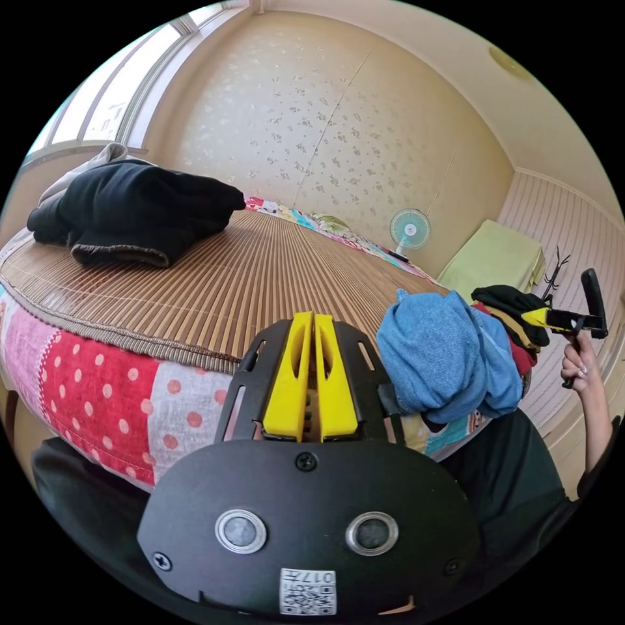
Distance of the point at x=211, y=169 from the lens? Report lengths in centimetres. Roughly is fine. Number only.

106

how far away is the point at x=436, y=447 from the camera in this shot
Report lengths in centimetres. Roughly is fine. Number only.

15

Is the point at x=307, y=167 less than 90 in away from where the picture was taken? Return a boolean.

true

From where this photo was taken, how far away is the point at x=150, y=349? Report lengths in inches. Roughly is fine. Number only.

4

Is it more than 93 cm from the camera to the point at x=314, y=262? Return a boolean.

false

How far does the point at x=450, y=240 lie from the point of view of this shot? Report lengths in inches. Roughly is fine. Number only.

68

